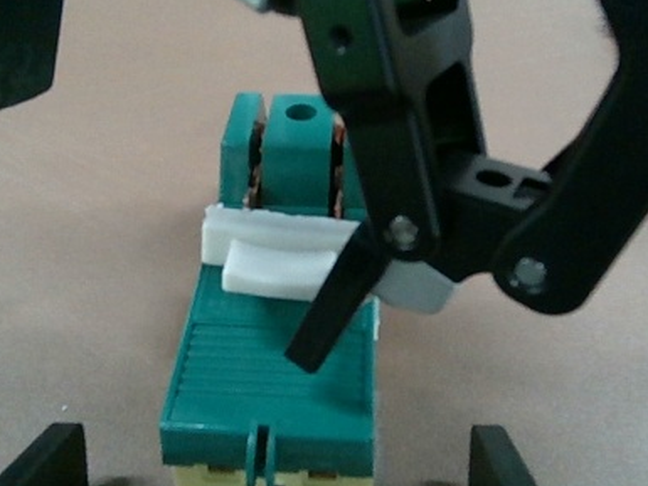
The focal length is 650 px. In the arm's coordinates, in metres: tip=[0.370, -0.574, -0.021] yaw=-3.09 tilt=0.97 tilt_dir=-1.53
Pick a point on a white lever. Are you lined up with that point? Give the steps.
White lever: pixel (271, 253)
Where the gripper would land, going straight down: (275, 462)
Error right in the picture ≈ 0.000 m
Error up in the picture ≈ 0.019 m
Picture right, in the arm's axes = (cos(yaw), sin(yaw)) = (cos(-3.09), sin(-3.09)) = (-0.999, -0.052)
Picture up, in the arm's axes = (-sin(yaw), cos(yaw)) = (0.052, -0.999)
Move = error right × picture right + error up × picture up = 0.000 × (-0.999, -0.052) + 0.019 × (0.052, -0.999) = (0.001, -0.019) m
Target = tip + move = (0.370, -0.574) + (0.001, -0.019) = (0.371, -0.593) m
Length of the move = √(0.001² + (-0.019)²) = 0.019 m
Lined up (within 0.02 m)? 0.019 < 0.02, so yes
